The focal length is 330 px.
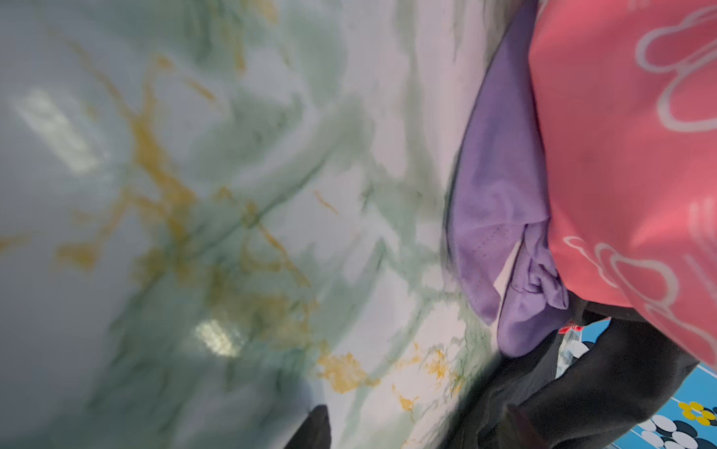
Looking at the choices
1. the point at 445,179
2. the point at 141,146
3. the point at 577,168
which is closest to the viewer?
the point at 141,146

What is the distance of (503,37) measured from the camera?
0.105m

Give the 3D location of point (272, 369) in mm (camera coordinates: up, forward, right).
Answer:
(-34, 87, -21)

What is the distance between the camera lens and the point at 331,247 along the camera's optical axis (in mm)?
86

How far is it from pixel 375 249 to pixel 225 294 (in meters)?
0.041

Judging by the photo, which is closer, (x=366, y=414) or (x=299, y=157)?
(x=299, y=157)

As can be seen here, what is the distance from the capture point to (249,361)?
81 millimetres

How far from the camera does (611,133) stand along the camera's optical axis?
0.075m

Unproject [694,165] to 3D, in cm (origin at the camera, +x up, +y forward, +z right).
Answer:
(1.2, 6.2, 7.4)

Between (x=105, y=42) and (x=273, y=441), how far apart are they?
9.1cm

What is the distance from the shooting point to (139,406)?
68mm

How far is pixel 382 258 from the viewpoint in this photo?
3.98 inches

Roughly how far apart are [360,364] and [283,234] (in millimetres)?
58

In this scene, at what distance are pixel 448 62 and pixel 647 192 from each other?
0.061m

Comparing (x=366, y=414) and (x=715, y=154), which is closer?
(x=715, y=154)

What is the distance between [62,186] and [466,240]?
109mm

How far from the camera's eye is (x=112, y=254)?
5.8 cm

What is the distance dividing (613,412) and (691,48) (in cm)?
20.0

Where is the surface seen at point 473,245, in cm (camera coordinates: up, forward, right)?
(-0.8, 12.8, 4.7)

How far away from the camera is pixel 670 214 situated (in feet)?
0.217

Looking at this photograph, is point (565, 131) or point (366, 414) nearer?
point (565, 131)

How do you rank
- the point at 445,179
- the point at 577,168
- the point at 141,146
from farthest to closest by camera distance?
the point at 445,179 > the point at 577,168 > the point at 141,146

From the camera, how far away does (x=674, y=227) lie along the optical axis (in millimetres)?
67
